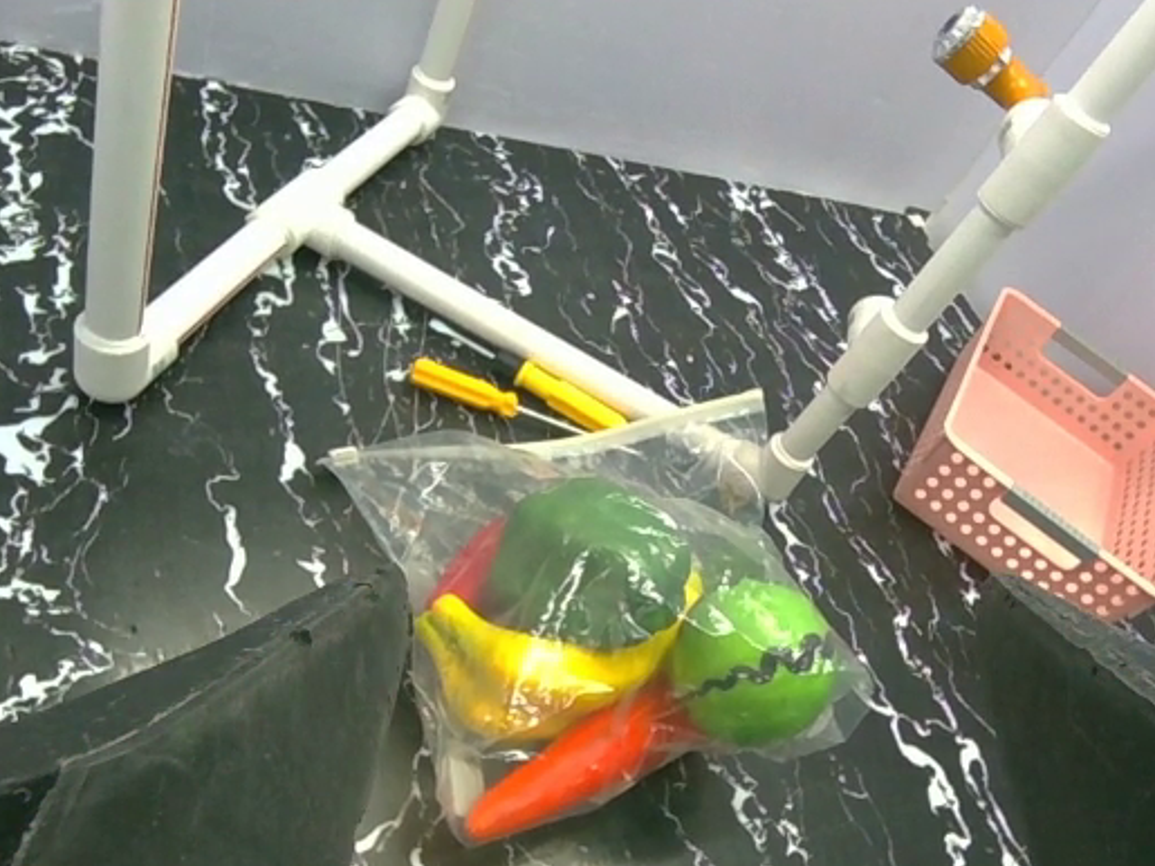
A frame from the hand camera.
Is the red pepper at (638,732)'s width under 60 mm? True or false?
True
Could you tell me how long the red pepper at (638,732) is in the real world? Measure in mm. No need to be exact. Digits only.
108
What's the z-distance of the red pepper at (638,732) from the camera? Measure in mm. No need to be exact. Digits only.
451
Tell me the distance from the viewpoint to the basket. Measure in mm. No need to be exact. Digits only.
936
